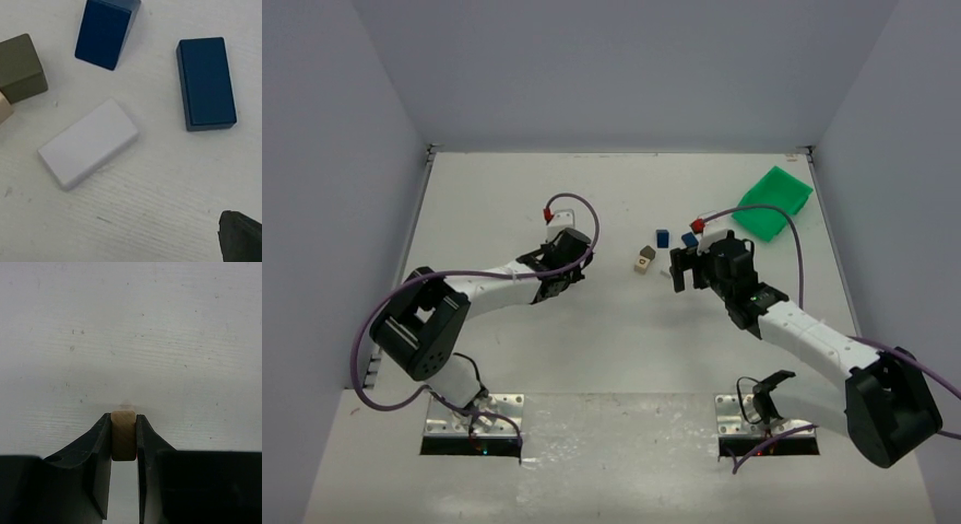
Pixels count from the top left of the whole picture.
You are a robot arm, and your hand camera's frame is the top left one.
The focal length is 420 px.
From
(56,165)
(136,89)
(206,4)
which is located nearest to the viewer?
(56,165)

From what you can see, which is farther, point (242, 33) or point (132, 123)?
point (242, 33)

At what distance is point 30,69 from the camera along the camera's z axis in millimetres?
249

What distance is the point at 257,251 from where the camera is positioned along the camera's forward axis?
0.11 meters

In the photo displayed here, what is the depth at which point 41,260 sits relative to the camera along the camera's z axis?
24.5 centimetres

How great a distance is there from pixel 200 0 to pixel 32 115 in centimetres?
14.2

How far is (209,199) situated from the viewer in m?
0.26

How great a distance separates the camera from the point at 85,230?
251 mm

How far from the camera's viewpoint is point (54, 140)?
25.5 centimetres

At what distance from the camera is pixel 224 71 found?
27.3 cm

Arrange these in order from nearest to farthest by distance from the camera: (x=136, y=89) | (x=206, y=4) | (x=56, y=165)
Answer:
1. (x=56, y=165)
2. (x=136, y=89)
3. (x=206, y=4)

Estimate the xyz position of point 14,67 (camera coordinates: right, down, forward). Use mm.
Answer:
(-70, -38, 248)

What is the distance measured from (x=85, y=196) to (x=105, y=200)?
13mm

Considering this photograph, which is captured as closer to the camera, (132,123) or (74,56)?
(132,123)

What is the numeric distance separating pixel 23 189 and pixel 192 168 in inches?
4.25

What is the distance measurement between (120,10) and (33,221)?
5.58 inches

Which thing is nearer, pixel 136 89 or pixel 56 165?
pixel 56 165

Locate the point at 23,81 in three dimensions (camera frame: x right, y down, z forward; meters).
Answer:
(-0.065, -0.030, 0.250)

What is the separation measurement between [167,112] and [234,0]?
96 millimetres

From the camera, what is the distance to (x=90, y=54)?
0.28 m

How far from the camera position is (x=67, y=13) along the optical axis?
0.29 metres

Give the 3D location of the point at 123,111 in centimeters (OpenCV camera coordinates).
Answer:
(-0.5, -1.2, 26.2)

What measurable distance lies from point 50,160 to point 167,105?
85 millimetres
